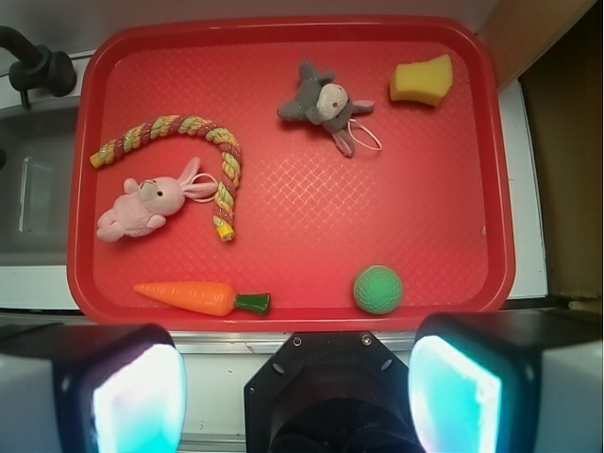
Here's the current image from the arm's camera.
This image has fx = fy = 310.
how long is the thing, the yellow sponge
In centimeters, please.
=> around 5.9 centimetres
What's the z-distance of the grey plush toy from the camera (centimeters)?
=> around 27.9 centimetres
How far is the yellow sponge at (423, 79) to the grey plush toy at (322, 103) (centimeters)?
=> around 9.8 centimetres
Please work out how wide the yellow sponge is. In centimeters, please.
=> around 4.0 centimetres
I'd like the distance from the camera to the yellow sponge. In centimeters, please.
=> around 28.1 centimetres
